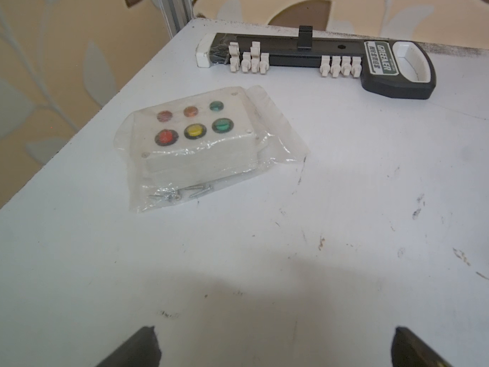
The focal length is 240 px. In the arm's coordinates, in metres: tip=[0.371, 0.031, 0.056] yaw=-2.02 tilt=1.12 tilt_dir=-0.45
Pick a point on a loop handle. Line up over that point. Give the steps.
Loop handle: pixel (400, 84)
Going straight down, the gripper lands at: (272, 356)
Offset right in the picture ≈ 0.132 m
Offset up in the picture ≈ 0.228 m
Picture right, in the arm's axes = (cos(yaw), sin(yaw)) = (cos(-2.02), sin(-2.02)) = (-0.434, -0.901)
Picture up, in the arm's axes = (-sin(yaw), cos(yaw)) = (0.901, -0.434)
Move = offset right · picture right + offset up · picture up = 0.132 · (-0.434, -0.901) + 0.228 · (0.901, -0.434) = (0.148, -0.218) m
New position = tip + move = (0.371, 0.031) + (0.148, -0.218) = (0.519, -0.187) m
Length of the move = √(0.148² + (-0.218)²) = 0.263 m
Lined up before the move (within 0.02 m)? 0.263 ≥ 0.02, so no
